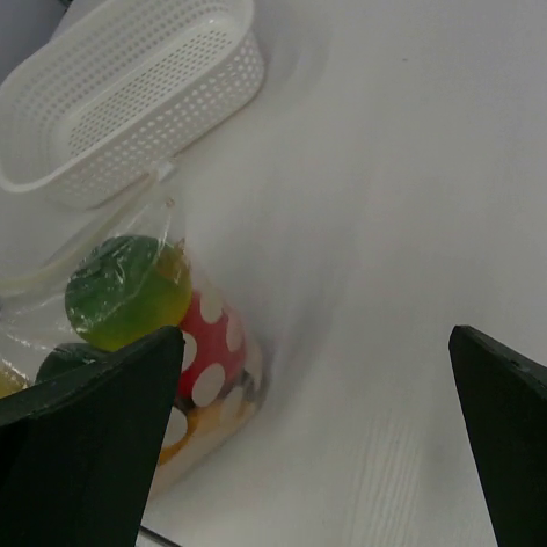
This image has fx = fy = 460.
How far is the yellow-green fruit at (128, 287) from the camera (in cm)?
25.1
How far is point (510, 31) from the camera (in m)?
0.46
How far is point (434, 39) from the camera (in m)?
0.49
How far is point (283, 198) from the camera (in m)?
0.47
